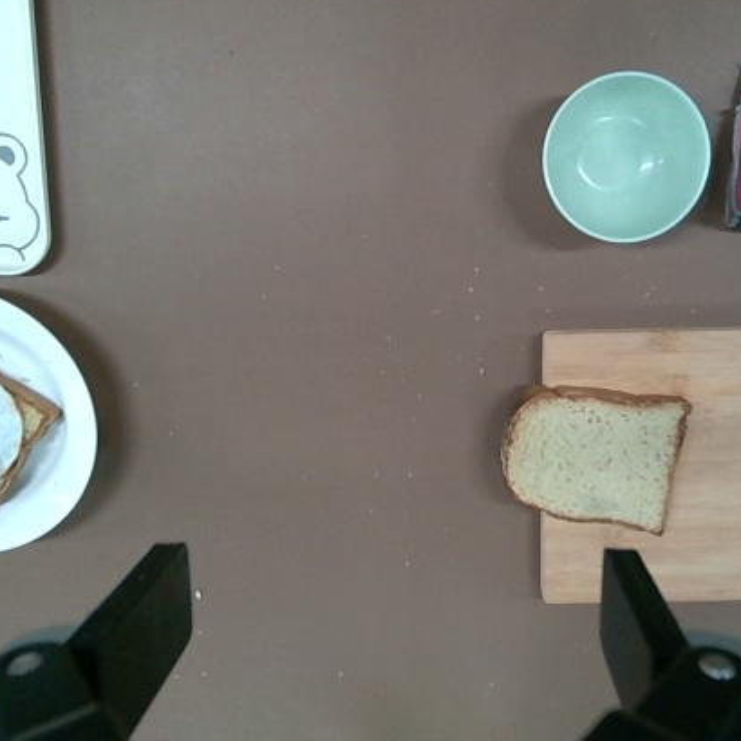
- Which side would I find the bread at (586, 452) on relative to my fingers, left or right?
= right
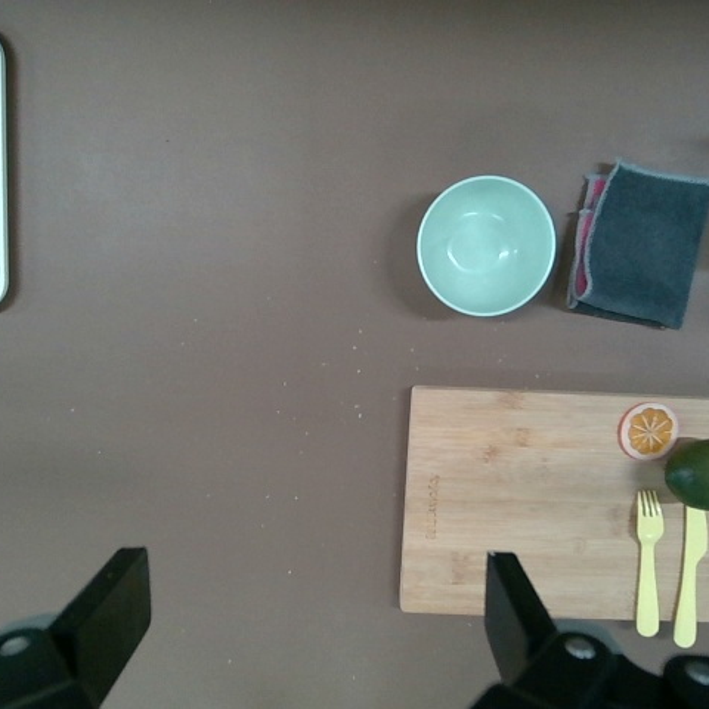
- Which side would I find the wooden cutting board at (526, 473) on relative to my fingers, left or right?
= right
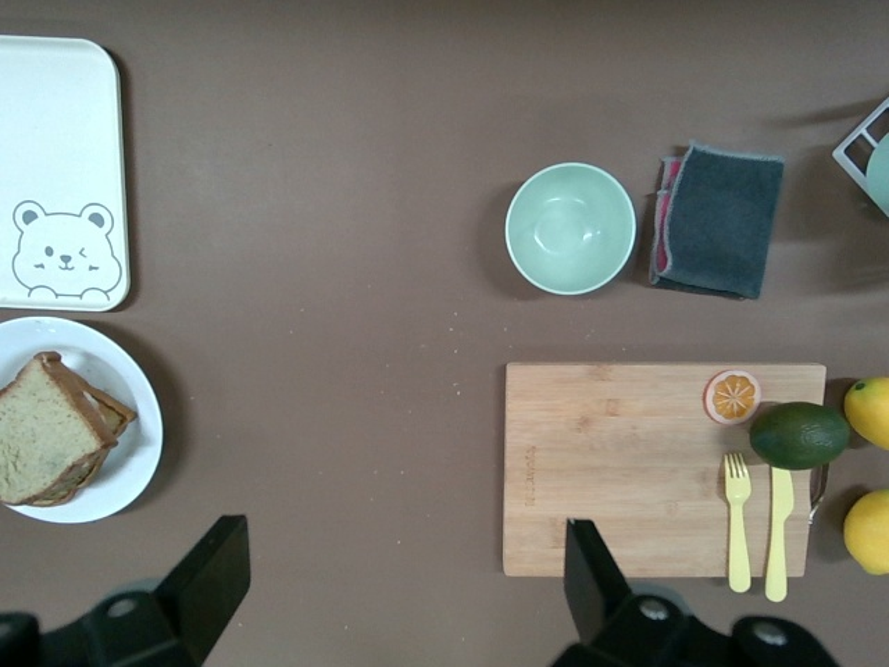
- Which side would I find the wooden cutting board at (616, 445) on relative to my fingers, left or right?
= right
